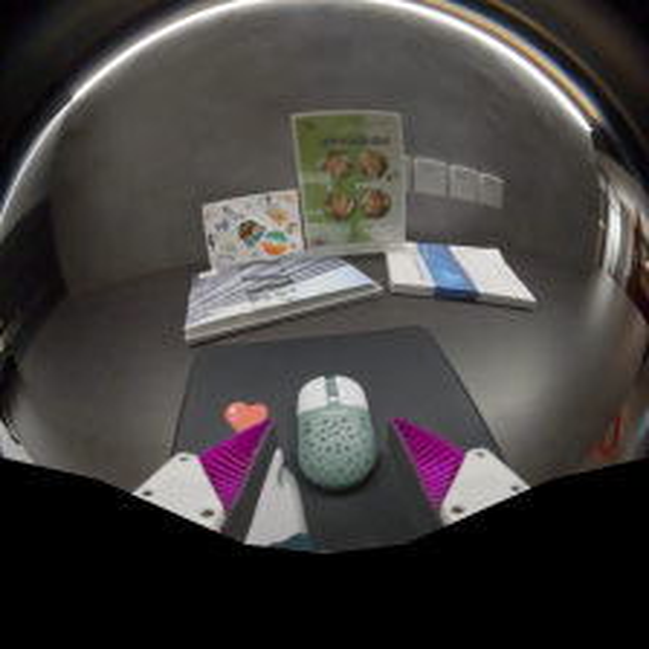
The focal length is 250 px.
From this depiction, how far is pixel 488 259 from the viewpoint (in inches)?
18.98

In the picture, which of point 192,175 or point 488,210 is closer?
point 192,175

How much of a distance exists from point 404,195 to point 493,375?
38.9cm

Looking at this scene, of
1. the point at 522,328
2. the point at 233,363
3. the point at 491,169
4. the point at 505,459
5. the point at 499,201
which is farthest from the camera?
the point at 499,201

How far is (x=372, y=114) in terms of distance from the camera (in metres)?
0.35

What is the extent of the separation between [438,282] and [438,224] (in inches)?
11.03

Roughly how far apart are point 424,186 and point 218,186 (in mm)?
484

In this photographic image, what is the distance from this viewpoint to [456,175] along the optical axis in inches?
19.47

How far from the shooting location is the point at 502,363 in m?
0.26

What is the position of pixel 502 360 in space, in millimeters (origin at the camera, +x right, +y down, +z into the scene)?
(229, 48, 265)

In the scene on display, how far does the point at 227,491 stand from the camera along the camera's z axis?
7.9 centimetres

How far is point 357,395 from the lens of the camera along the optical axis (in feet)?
0.69

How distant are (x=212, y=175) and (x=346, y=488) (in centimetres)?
61.1

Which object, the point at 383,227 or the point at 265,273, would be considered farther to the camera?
the point at 383,227

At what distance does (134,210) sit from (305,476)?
27.49 inches

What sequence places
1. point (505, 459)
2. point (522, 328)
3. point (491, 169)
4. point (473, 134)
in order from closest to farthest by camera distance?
point (505, 459)
point (522, 328)
point (473, 134)
point (491, 169)

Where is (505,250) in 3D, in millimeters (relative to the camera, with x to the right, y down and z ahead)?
(560, -227, 612)

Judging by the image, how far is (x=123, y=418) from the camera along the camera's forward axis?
203mm

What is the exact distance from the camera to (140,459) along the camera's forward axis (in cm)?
16.7

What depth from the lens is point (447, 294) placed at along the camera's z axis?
0.38 metres

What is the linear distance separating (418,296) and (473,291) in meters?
0.10

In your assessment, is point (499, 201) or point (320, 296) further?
point (499, 201)

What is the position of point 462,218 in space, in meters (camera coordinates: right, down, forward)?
(0.367, -0.281, 0.564)
